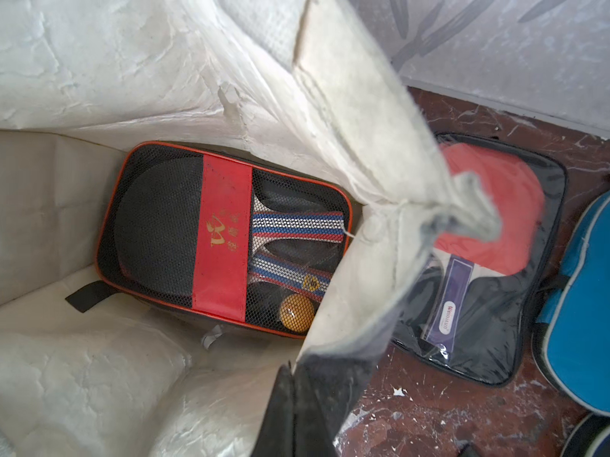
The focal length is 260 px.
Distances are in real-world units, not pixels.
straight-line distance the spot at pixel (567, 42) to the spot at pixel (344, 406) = 18.3 inches
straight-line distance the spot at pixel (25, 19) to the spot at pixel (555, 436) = 20.8 inches
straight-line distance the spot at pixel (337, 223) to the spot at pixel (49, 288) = 11.9 inches
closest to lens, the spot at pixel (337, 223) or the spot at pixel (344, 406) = the spot at pixel (344, 406)
